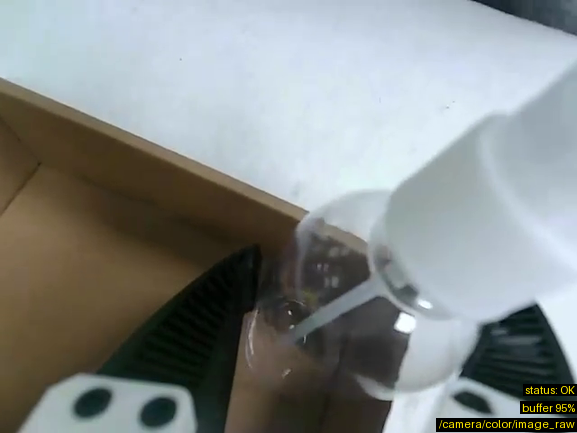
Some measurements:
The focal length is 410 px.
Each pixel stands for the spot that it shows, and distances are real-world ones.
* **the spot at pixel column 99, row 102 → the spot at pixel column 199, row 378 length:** 16.3 centimeters
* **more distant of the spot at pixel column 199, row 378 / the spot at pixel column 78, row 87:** the spot at pixel column 78, row 87
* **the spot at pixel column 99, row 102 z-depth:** 19.8 centimeters
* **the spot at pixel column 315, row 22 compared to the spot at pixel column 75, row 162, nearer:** the spot at pixel column 75, row 162
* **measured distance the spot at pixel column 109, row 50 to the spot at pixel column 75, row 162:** 7.9 centimeters
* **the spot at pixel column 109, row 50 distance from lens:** 21.1 centimeters
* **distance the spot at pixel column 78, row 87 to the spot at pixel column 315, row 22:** 12.9 centimeters
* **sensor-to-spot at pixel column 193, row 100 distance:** 20.2 centimeters
